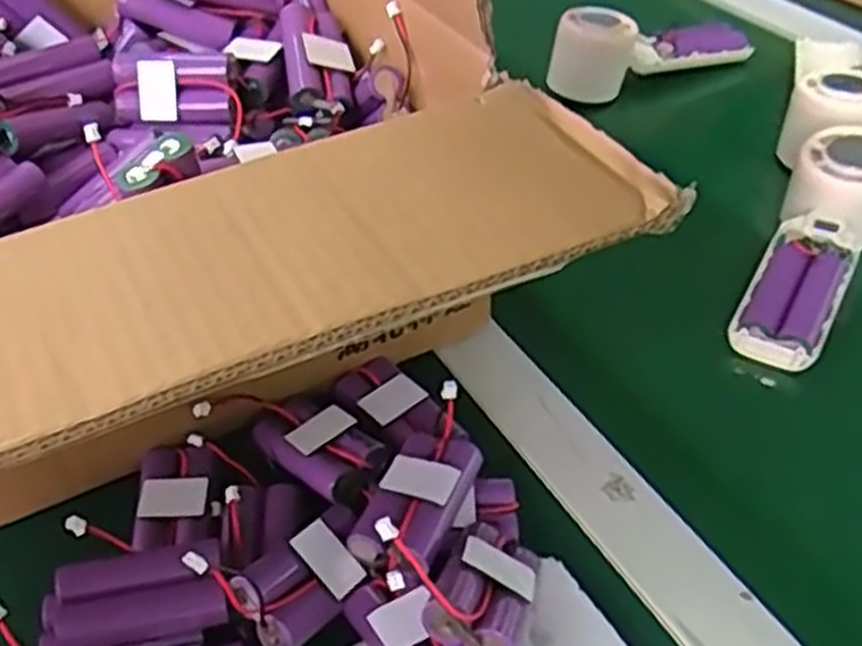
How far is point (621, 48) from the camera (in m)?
0.661
